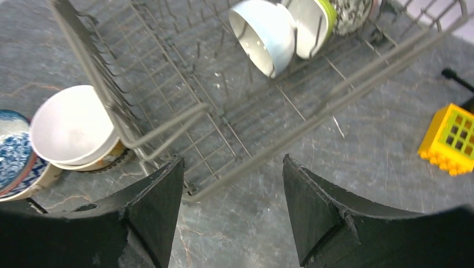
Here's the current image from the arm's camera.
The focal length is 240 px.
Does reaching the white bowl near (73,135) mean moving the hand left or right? left
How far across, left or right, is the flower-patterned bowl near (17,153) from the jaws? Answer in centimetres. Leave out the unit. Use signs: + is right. -31.9
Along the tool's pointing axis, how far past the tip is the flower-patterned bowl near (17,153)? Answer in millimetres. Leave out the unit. 118
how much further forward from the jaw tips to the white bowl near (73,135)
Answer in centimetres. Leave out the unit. 13.8
